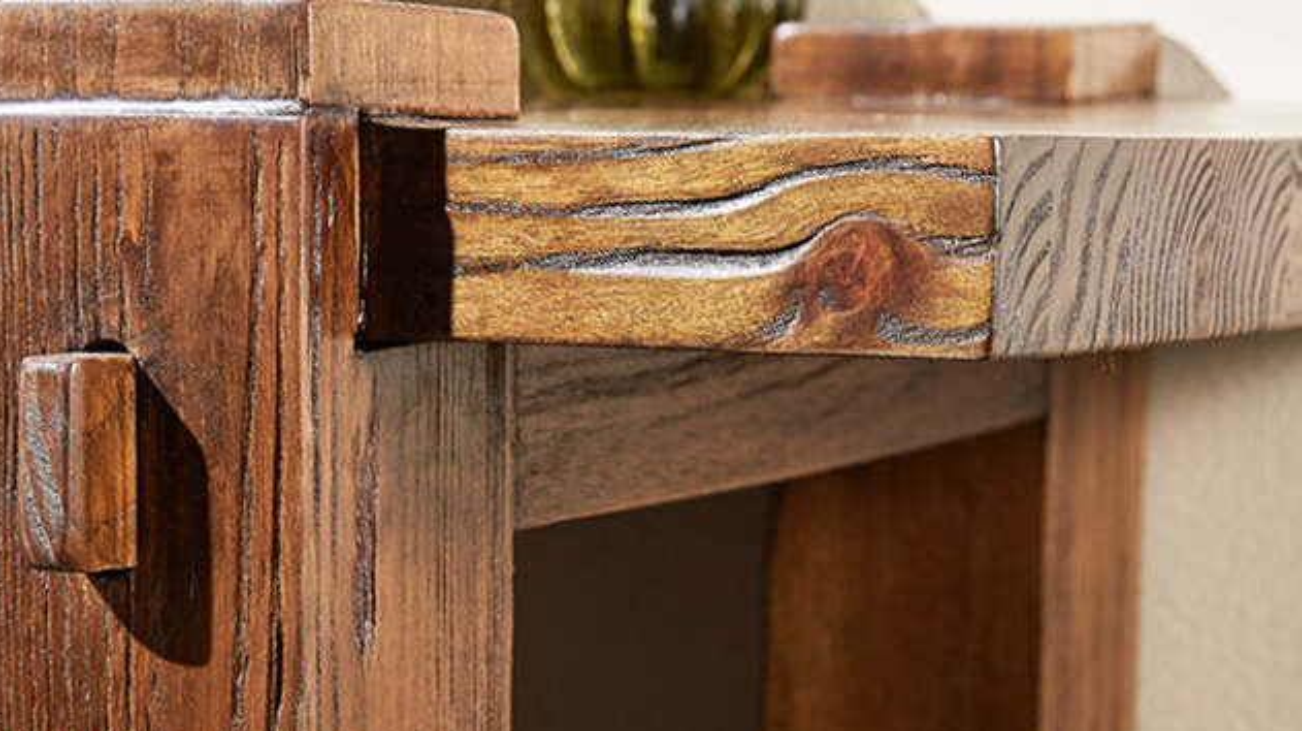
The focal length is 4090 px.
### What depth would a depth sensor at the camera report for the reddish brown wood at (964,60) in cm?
125.6cm

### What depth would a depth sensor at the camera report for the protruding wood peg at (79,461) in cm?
82.2cm

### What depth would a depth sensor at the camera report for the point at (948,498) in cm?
128.4cm

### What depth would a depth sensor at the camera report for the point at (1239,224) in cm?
87.4cm

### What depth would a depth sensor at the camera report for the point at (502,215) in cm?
81.3cm

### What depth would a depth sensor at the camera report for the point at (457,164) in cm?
81.7cm

